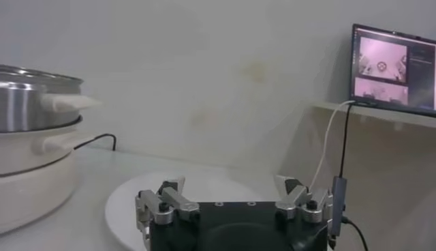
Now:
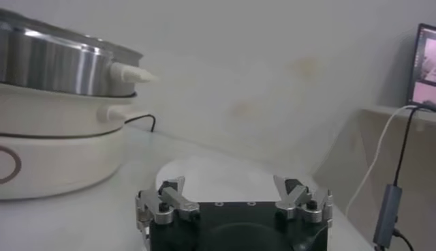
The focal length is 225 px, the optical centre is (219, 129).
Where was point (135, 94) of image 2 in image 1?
[80, 119]
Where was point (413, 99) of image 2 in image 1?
[355, 94]
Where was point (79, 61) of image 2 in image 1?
[8, 99]
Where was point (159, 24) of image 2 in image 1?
[109, 42]
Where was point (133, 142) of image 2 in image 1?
[92, 164]
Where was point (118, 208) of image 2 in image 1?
[69, 237]
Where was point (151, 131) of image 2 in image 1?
[113, 150]
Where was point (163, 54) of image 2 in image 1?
[117, 72]
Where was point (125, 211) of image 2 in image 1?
[76, 239]
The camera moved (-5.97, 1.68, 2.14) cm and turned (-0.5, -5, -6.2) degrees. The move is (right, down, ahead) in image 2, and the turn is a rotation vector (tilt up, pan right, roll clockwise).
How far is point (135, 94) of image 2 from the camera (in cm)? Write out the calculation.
In image 1: (80, 119)
Lens distortion: small
Without the rotation = (80, 119) rotated by (0.5, 5, 6.2) degrees = (108, 104)
Parallax in x = 108 - 135 = -27 px
Pixels from centre = 108 - 219 = -111 px
Depth = (focal length * move right - pixels from centre * move ahead) / parallax = (225 * (-5.97) - (-111) * 2.14) / (-27) = (-1343.25 - (-237.54)) / (-27) = -1105.71 / (-27) = 41.0 cm
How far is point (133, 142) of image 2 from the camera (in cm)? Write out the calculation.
In image 1: (92, 164)
Lens distortion: small
Without the rotation = (92, 164) rotated by (0.5, 5, 6.2) degrees = (114, 148)
Parallax in x = 114 - 133 = -19 px
Pixels from centre = 114 - 219 = -105 px
Depth = (focal length * move right - pixels from centre * move ahead) / parallax = (225 * (-5.97) - (-105) * 2.14) / (-19) = (-1343.25 - (-224.7)) / (-19) = -1118.55 / (-19) = 58.9 cm
